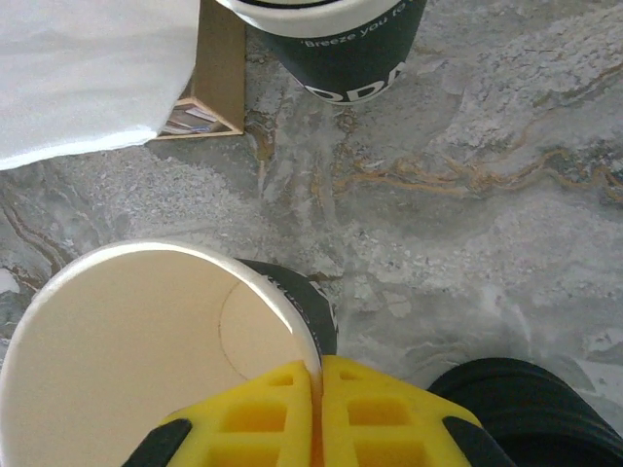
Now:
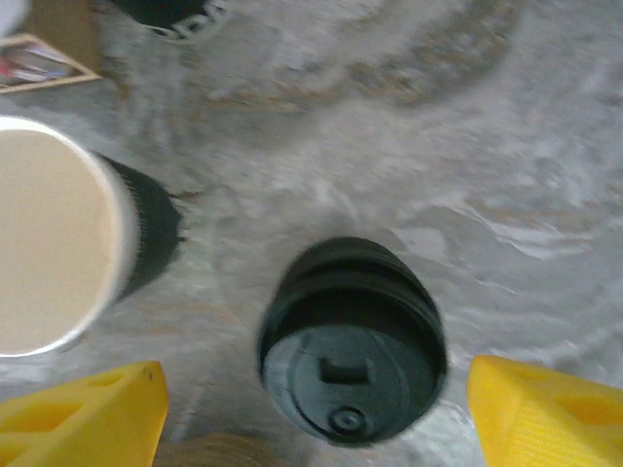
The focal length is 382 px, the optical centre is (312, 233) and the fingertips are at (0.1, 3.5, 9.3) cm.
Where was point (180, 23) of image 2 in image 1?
[356, 90]
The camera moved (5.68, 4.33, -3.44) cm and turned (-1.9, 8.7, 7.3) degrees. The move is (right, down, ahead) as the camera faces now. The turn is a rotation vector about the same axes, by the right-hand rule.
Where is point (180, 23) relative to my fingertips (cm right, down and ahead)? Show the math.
Match in image 1: (356, 90)
Lens distortion: small
Without the rotation = (356, 90) rotated by (1.9, -8.7, -7.3) degrees = (279, 75)
Disparity in x = 279 − 180 = 99 px
Pixels from centre = 279 − 312 = -33 px
Depth = (focal length × move right − pixels from centre × move ahead) ÷ disparity = (382 × 5.68 − (-33) × (-3.44)) ÷ 99 = (2169.76 − 113.52) ÷ 99 = 2056.24 ÷ 99 = 20.8 cm
Right of the camera ≈ -7.3 cm
Down from the camera ≈ -11.6 cm
From the fingertips = (right, down, depth) − fingertips = (-7.3, -11.6, 20.8) − (0.1, 3.5, 9.3) = (-7.4, -15.1, 11.5) cm
Between the fingers? no
